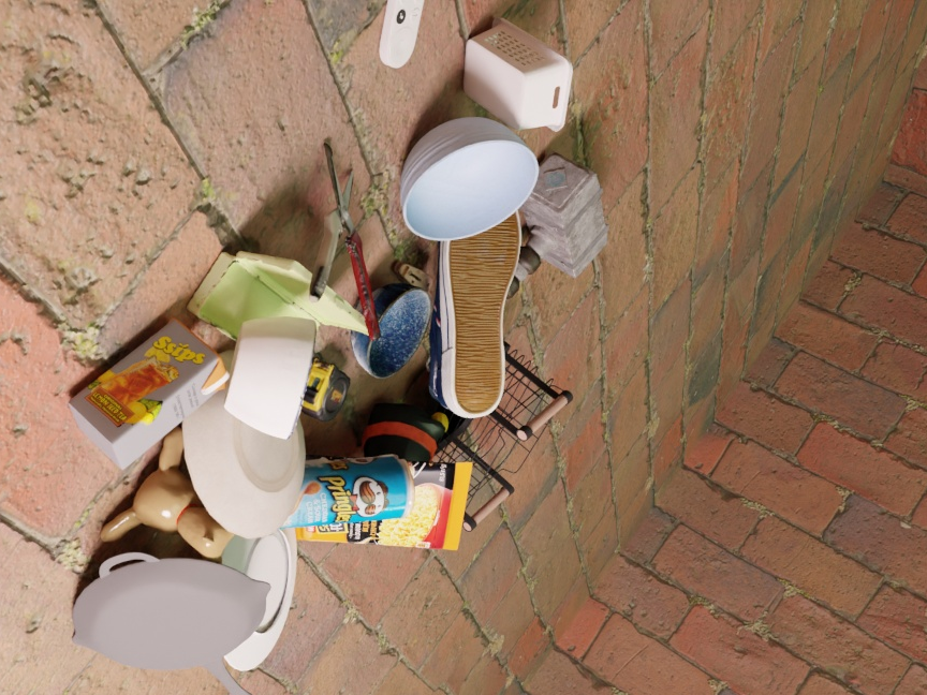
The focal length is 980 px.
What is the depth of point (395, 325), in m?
1.095
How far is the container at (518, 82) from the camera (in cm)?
103.1
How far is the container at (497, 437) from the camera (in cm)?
137.2
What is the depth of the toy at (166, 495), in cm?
97.5
